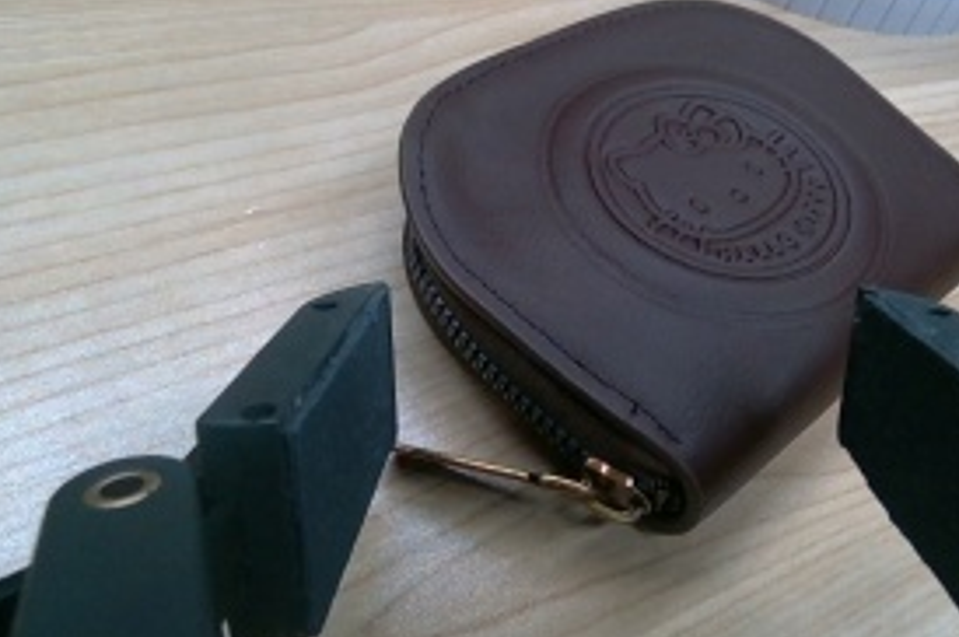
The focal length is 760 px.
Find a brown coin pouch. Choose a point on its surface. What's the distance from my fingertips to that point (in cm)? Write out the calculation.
Where the fingertips would meet: pixel (611, 345), depth ≈ 11.4 cm
Brown coin pouch: pixel (666, 176), depth ≈ 13.6 cm
Ahead = object depth - fingertip depth = 13.6 - 11.4 = 2.2 cm
Right of the fingertips ≈ 1.2 cm
Down from the fingertips ≈ -2.9 cm
Straight-line distance = √(ahead² + right² + down²) = √(2.2² + 1.2² + (-2.9)²) = 3.8 cm
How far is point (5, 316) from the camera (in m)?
0.121
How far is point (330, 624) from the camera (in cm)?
10.6
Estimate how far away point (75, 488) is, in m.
0.064
